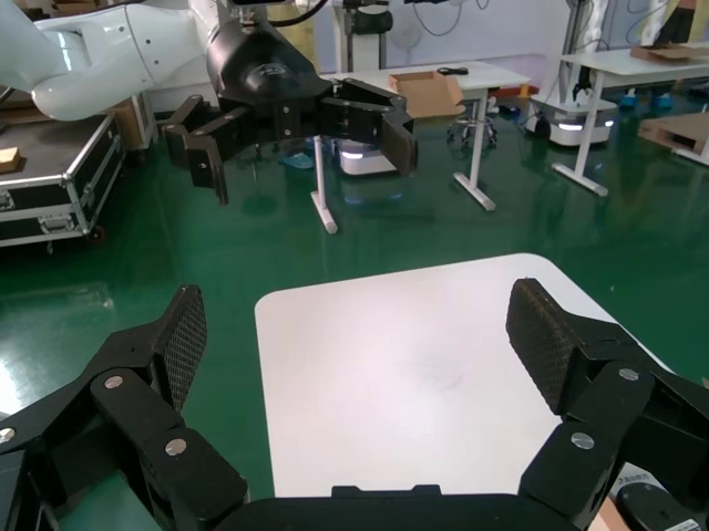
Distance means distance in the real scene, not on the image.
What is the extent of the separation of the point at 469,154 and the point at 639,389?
143.81 inches

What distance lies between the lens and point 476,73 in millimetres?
2665

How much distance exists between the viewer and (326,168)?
338.9 centimetres

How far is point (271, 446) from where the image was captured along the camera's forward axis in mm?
600

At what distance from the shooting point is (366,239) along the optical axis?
2567 mm

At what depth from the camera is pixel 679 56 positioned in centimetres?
283.1

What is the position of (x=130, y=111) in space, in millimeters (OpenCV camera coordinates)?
(-1572, -1081, 3286)

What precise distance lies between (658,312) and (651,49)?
176.6 cm

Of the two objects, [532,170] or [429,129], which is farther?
[429,129]

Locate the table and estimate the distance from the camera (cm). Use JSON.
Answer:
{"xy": [408, 377], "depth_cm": 69.9}

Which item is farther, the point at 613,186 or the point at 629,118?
the point at 629,118

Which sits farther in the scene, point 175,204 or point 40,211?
point 175,204

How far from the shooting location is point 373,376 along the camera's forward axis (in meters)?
0.702

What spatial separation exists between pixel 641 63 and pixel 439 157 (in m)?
1.291

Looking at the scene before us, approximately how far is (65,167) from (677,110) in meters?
4.691

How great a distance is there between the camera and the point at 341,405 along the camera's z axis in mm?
656

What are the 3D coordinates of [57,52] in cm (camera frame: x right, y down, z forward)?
(-37.5, -26.9, 58.4)

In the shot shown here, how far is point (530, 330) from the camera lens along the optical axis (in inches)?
5.48
